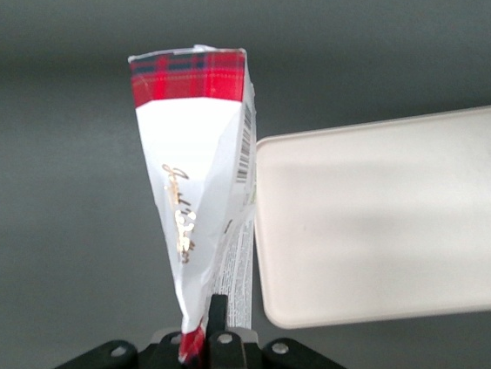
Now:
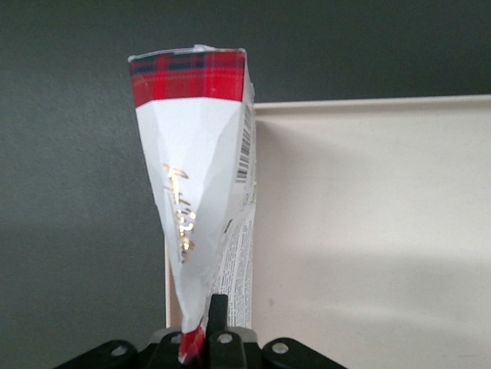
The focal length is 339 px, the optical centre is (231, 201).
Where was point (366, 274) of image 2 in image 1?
[346, 211]
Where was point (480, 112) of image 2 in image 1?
[393, 127]
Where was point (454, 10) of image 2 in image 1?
[377, 79]
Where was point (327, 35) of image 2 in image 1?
[317, 96]
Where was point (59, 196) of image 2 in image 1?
hidden
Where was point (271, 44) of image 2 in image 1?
[290, 103]
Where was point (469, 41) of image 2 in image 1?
[385, 93]
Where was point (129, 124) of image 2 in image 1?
hidden
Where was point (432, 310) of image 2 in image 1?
[378, 223]
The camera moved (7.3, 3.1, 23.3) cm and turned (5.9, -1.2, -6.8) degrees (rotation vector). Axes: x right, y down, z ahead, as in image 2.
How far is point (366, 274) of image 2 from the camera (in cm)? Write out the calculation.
Same point in image 1: (346, 211)
Lens distortion: small
Without the rotation = (346, 211) rotated by (-5.9, 1.2, 6.8) degrees = (351, 261)
Parallax in x = 351 - 366 = -15 px
Pixels from centre = 351 - 231 = 120 px
Depth = (focal length · move right - pixels from centre · move ahead) / parallax = (339 · 7.3 - 120 · 23.3) / (-15) = (2474.7 - 2796) / (-15) = -321.3 / (-15) = 21.4 cm
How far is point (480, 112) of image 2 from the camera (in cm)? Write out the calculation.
Same point in image 1: (393, 127)
Lens distortion: small
Without the rotation = (393, 127) rotated by (-5.9, 1.2, 6.8) degrees = (405, 182)
Parallax in x = 405 - 480 = -75 px
Pixels from centre = 405 - 231 = 174 px
Depth = (focal length · move right - pixels from centre · move ahead) / parallax = (339 · 7.3 - 174 · 23.3) / (-75) = (2474.7 - 4054.2) / (-75) = -1579.5 / (-75) = 21.1 cm
